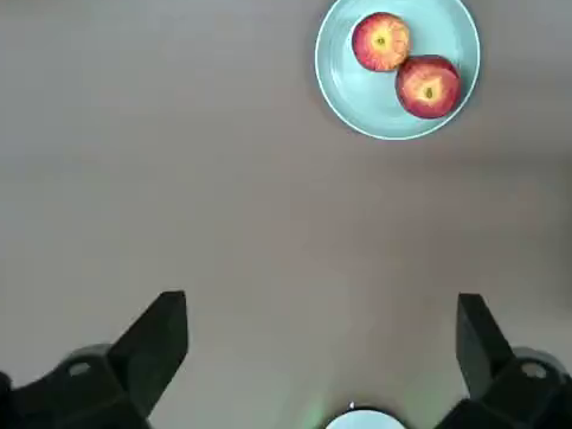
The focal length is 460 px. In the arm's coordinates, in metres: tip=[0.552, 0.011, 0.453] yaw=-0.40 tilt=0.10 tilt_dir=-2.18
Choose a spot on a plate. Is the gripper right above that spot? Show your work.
Plate: at (344, 103)
Where the gripper would land: (355, 112)
Offset right in the image ≈ -0.015 m
Offset up in the image ≈ 0.011 m
Image right, in the arm's axes = (cos(yaw), sin(yaw)) = (cos(-0.40), sin(-0.40)) = (0.921, -0.389)
Image up, in the arm's axes = (-sin(yaw), cos(yaw)) = (0.389, 0.921)
Move = offset right × image right + offset up × image up = -0.015 × (0.921, -0.389) + 0.011 × (0.389, 0.921) = (-0.010, 0.016) m
Goal = tip + move = (0.552, 0.011) + (-0.010, 0.016) = (0.542, 0.027) m
Distance to move = √((-0.010)² + 0.016²) = 0.019 m
Lined up (within 0.02 m)? 0.019 < 0.02, so yes
